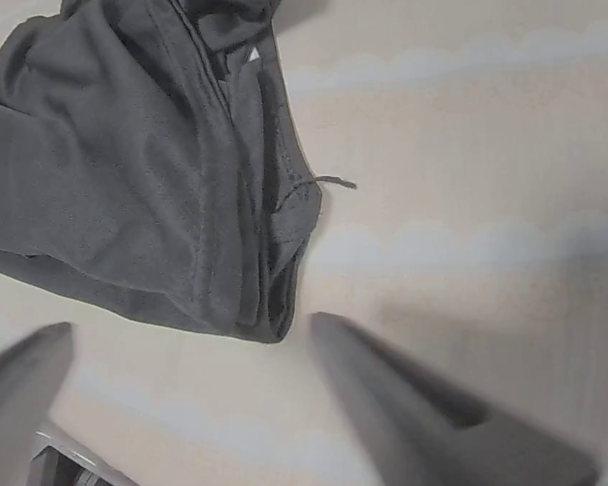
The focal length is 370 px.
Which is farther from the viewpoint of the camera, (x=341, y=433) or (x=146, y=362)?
(x=146, y=362)

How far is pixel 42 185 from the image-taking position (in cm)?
17.7

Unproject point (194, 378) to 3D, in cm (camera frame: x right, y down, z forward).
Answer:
(-4.1, 5.6, 15.0)

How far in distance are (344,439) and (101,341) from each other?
11.4cm

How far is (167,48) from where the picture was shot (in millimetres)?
167

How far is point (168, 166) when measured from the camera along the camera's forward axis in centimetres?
16.0

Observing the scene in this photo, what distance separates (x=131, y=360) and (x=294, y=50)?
16.5 centimetres

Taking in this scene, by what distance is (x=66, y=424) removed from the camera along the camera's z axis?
16.7 centimetres

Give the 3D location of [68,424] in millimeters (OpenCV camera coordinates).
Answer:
(-111, 101, 166)

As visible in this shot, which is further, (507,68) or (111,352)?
(111,352)

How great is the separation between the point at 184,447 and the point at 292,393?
51 millimetres

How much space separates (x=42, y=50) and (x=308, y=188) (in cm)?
21.9

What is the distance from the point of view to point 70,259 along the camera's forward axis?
0.550 feet

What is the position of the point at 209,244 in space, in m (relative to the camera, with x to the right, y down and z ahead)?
(-0.035, 0.001, 0.140)

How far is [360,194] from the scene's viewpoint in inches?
5.87

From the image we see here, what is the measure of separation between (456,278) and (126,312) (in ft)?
0.435

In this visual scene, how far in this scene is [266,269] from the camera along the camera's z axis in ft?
0.474

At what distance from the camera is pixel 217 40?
0.166 m

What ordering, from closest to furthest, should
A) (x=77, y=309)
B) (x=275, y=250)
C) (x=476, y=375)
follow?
1. (x=476, y=375)
2. (x=275, y=250)
3. (x=77, y=309)

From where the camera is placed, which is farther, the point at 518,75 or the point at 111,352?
the point at 111,352

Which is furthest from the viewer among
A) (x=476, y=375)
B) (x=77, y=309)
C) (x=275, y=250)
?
(x=77, y=309)

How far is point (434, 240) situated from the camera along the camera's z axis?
5.46 inches

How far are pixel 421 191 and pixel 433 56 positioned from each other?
0.059 metres
